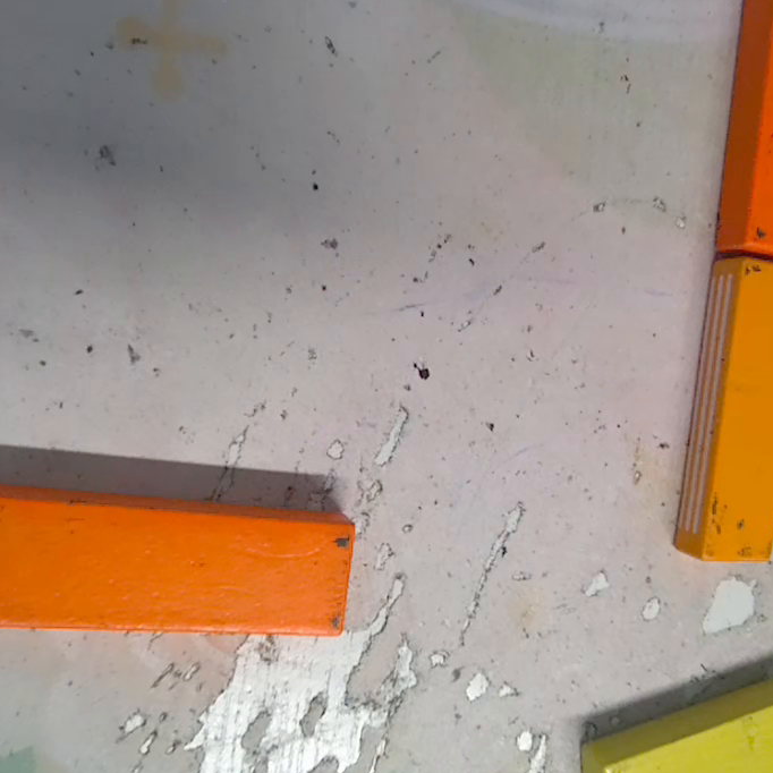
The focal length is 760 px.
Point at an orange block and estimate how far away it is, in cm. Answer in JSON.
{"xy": [71, 561], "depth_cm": 17.5}
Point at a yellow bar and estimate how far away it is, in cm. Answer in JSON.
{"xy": [737, 745], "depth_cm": 25.1}
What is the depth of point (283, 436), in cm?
20.1
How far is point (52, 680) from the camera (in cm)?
19.0
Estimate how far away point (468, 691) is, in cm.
23.0
